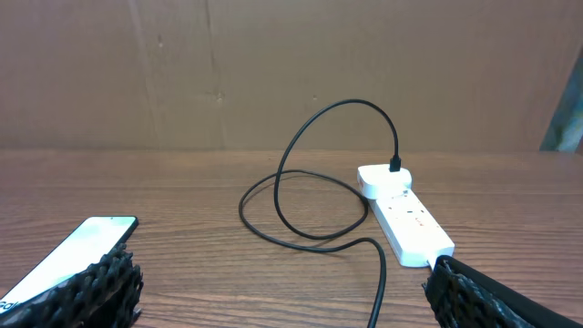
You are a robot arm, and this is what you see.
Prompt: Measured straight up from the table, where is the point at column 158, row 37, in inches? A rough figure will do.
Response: 9 inches

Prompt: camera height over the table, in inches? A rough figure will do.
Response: 10 inches

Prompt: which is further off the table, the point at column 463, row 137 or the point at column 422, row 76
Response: the point at column 422, row 76

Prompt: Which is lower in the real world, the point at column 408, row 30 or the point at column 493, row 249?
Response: the point at column 493, row 249

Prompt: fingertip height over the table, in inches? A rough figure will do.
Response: 7 inches

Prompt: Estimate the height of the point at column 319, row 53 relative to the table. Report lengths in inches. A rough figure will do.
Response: 8 inches

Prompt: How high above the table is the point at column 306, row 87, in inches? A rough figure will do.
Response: 5 inches

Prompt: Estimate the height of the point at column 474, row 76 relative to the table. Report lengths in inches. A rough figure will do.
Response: 6 inches

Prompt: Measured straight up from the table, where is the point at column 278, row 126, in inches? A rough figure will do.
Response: 2 inches

